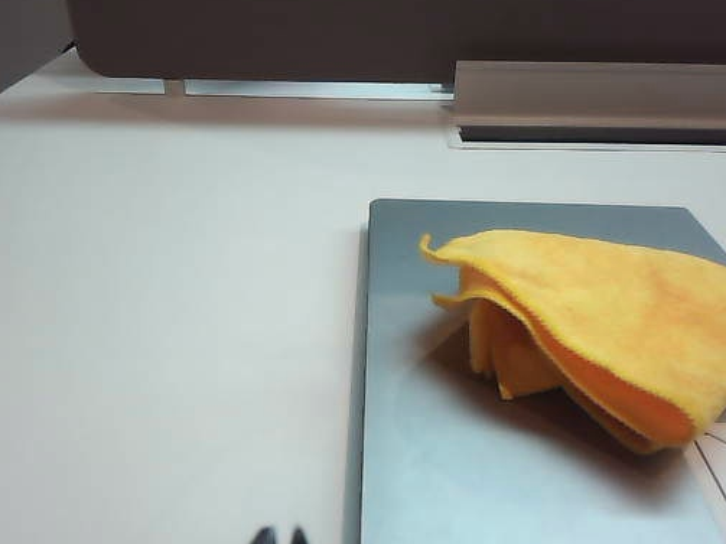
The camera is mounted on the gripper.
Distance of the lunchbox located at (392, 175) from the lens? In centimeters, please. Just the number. lunchbox not found
Is a yellow rag in the frame? yes
From the camera's point of view, is the spot at (670, 38) more than 40 cm away? yes
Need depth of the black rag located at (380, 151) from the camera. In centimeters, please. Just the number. can't see any black rag
What's the camera's distance to the spot at (93, 479)? In centimeters, please. Just the number. 27.9
